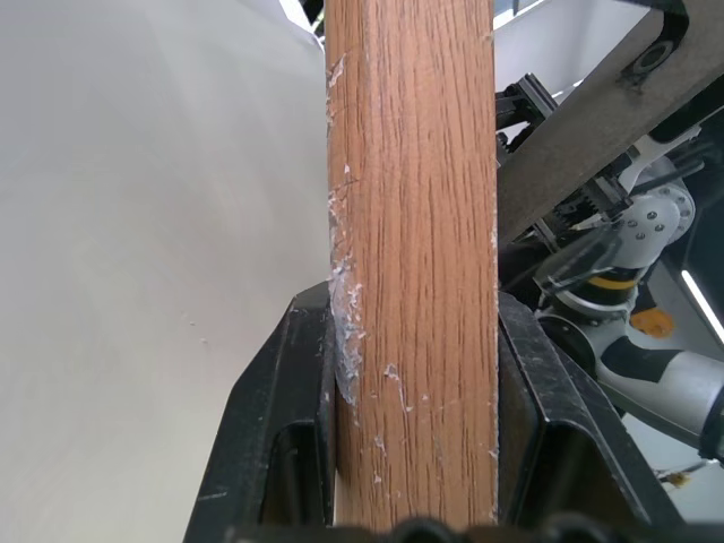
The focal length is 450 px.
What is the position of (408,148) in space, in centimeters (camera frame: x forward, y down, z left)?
(6.8, -1.9, -0.7)

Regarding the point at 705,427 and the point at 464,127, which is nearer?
the point at 464,127

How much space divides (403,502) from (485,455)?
14mm

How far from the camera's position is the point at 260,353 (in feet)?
0.229

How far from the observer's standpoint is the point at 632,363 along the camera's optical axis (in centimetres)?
33.8

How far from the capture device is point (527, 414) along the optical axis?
0.060 meters

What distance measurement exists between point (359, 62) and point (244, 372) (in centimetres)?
5.1

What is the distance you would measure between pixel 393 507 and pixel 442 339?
26mm

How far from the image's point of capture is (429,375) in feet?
0.212

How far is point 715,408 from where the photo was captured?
298 mm

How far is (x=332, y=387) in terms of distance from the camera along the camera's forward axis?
6.7 centimetres

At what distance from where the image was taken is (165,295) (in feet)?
0.749

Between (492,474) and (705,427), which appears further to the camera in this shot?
(705,427)

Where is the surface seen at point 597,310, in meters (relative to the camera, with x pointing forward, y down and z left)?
(0.332, 0.028, -0.176)

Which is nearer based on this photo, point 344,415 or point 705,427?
point 344,415

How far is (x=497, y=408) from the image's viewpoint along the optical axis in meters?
0.066

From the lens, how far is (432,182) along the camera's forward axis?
68 mm

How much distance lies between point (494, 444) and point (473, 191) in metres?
0.038

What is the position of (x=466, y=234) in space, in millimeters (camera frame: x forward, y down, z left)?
(67, -6, -16)

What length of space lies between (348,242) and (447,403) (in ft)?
0.091

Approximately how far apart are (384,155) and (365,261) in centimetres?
1.7
